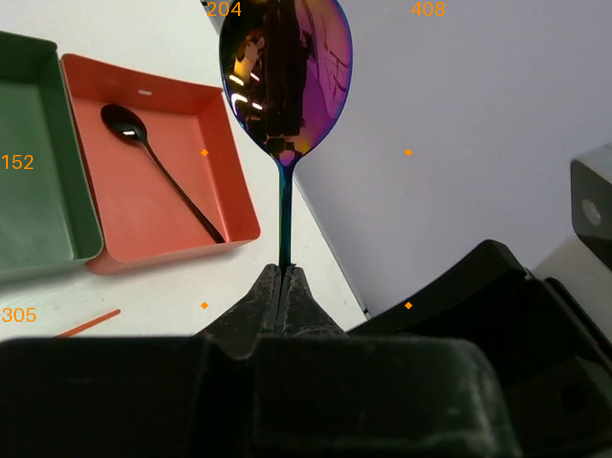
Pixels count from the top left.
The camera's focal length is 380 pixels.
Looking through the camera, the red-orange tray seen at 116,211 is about 39.1 cm away.
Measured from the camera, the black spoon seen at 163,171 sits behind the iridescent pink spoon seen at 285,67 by 33.5 cm.
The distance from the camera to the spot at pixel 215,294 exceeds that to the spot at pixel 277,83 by 34.4 cm.
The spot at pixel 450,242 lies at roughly 59.4 cm from the camera.
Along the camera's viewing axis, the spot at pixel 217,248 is 43.5 cm out.
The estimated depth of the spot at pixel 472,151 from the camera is 52.7 cm.
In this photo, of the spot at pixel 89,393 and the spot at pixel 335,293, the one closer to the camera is the spot at pixel 89,393.
